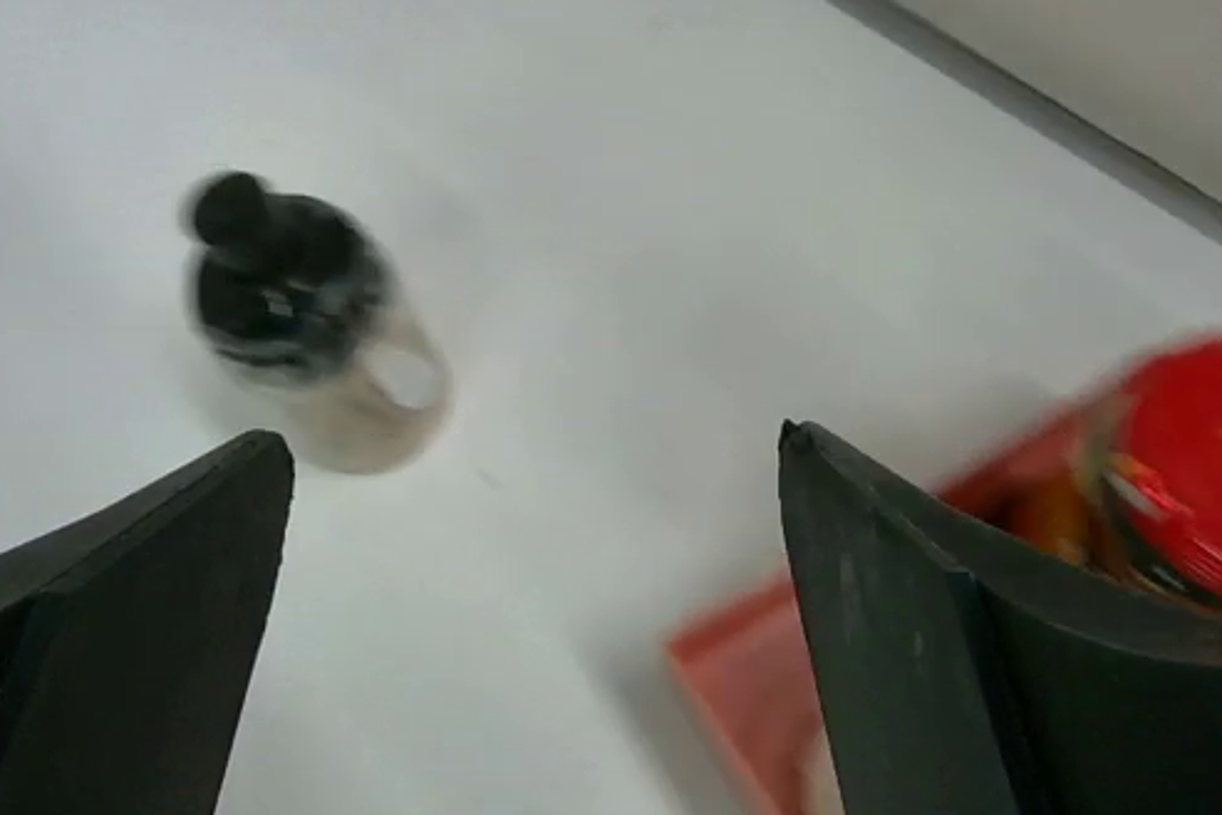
> Ignore everything else; how wide is the black-topped bottle near 301,303?
Maybe 5.5 cm.
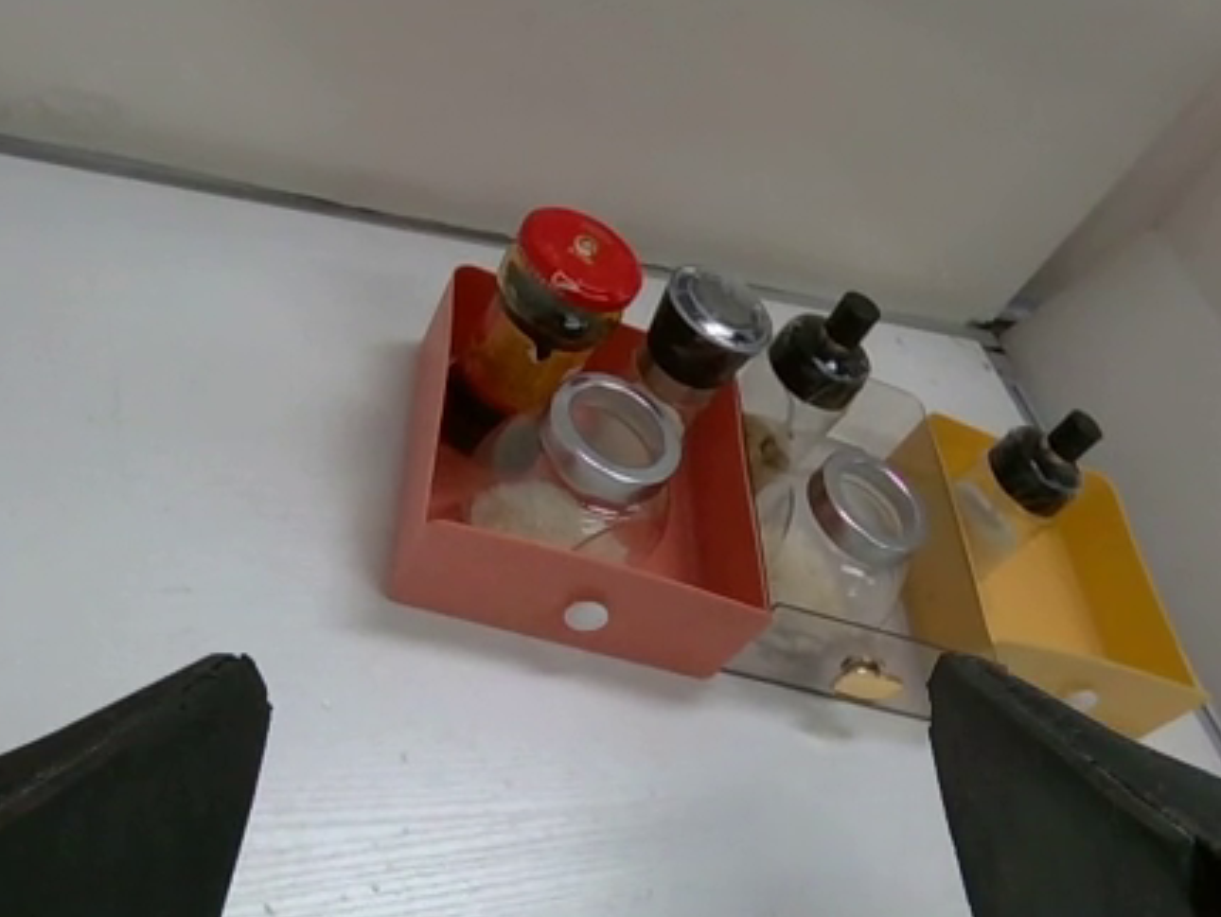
> Ignore everything else; how wide is the red-capped jar near 569,276?
Maybe 5.5 cm.
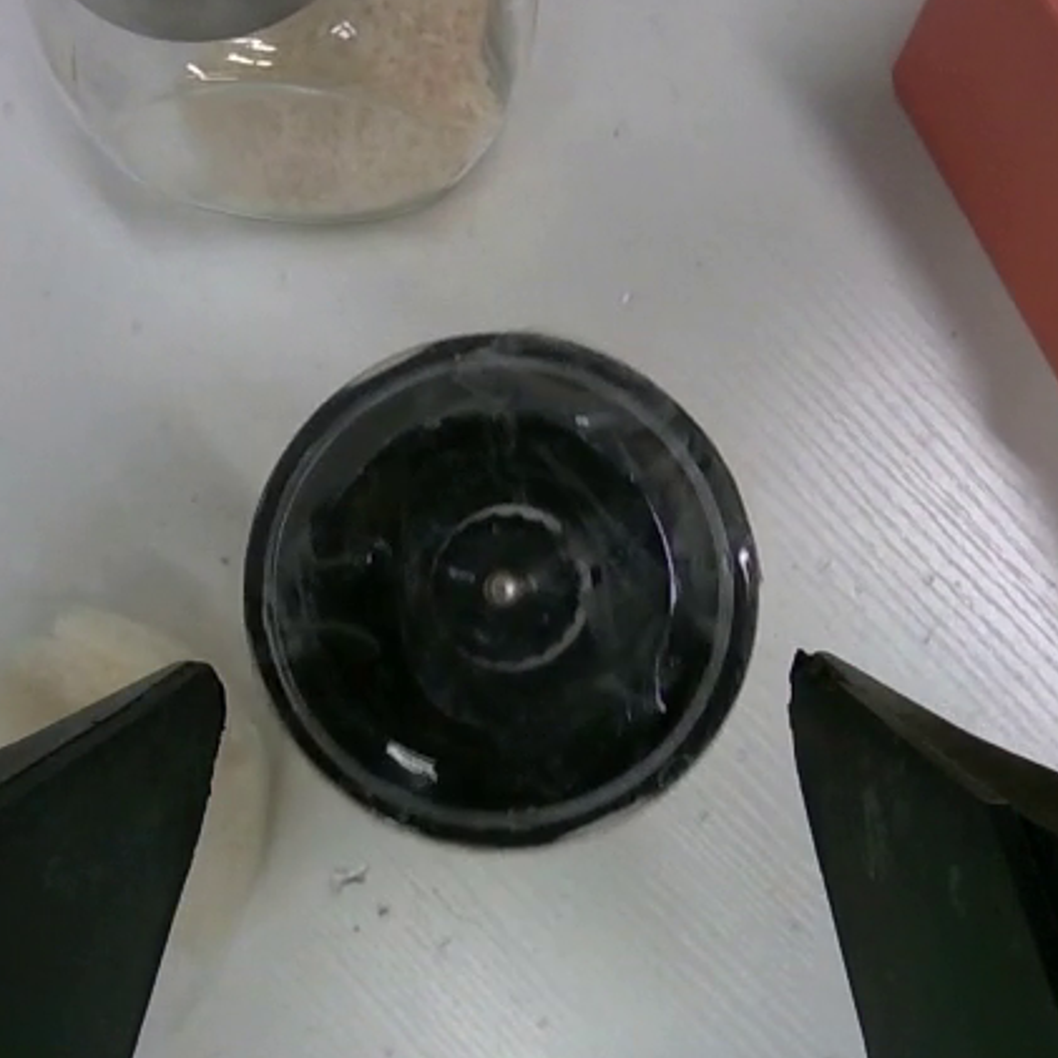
> Ignore everything else; how wide is the black cap near 501,594?
Maybe 6.1 cm.
